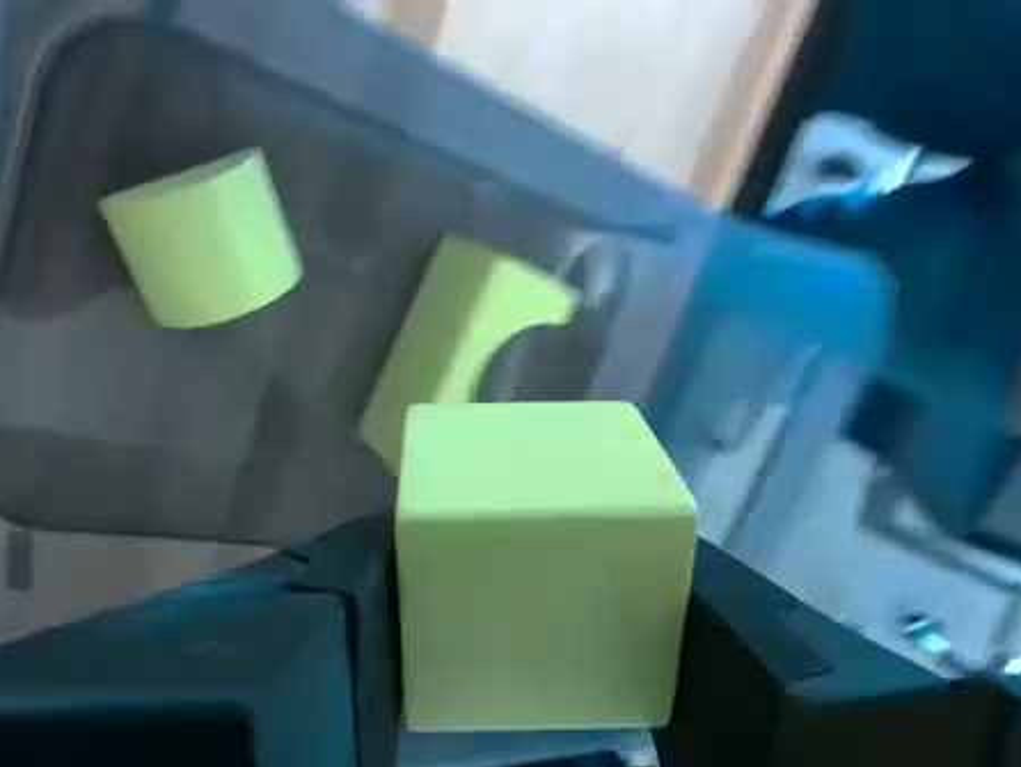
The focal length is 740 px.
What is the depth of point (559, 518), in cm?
7.5
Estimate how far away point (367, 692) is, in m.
0.071
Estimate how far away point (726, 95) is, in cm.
23.7
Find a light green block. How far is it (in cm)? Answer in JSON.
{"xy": [545, 511], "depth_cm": 7.5}
